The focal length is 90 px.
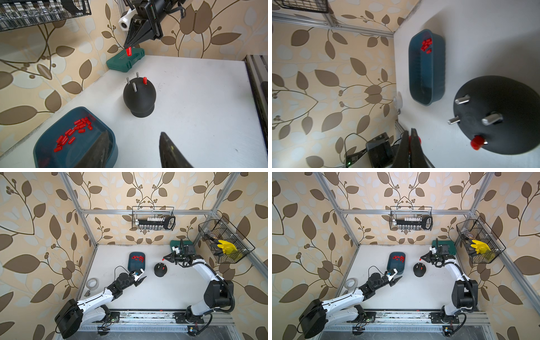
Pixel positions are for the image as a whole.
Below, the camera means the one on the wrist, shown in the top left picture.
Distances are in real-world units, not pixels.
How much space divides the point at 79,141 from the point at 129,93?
0.235 metres

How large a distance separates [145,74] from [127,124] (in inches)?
11.47

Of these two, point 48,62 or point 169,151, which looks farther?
point 48,62

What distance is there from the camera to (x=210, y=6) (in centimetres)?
44.9

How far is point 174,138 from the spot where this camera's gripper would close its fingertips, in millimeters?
229

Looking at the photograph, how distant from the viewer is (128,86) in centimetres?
30.7

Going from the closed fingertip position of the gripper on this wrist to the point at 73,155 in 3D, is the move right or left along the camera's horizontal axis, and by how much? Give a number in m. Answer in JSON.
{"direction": "left", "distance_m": 0.187}

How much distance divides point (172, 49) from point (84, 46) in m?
0.573

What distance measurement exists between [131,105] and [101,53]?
47.6 centimetres

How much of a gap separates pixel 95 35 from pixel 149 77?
0.414 metres

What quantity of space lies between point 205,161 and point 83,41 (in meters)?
0.680

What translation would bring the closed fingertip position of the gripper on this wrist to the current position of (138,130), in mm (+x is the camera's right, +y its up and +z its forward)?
(17, -93, 212)

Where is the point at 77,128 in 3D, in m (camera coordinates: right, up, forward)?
(-0.213, -0.158, 0.353)

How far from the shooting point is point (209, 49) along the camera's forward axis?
54.1cm

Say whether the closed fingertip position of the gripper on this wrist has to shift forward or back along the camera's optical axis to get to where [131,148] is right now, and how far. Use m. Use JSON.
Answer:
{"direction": "forward", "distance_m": 0.177}

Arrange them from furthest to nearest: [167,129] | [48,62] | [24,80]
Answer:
[48,62] > [24,80] > [167,129]

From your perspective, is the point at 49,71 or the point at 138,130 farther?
the point at 49,71

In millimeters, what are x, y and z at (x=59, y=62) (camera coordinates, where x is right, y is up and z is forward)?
(-366, 98, 460)

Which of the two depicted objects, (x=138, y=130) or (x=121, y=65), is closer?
(x=138, y=130)

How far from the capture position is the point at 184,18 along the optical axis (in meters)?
0.528

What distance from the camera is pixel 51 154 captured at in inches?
11.63

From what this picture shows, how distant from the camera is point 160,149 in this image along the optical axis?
0.091 m

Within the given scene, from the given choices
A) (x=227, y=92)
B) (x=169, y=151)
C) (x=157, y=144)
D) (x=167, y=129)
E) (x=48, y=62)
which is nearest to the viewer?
(x=169, y=151)

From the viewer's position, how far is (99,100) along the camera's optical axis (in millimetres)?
457

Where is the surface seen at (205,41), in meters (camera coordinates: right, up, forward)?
(0.410, 0.223, 0.532)

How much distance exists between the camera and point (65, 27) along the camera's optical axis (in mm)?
450

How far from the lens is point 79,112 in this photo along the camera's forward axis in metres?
0.357
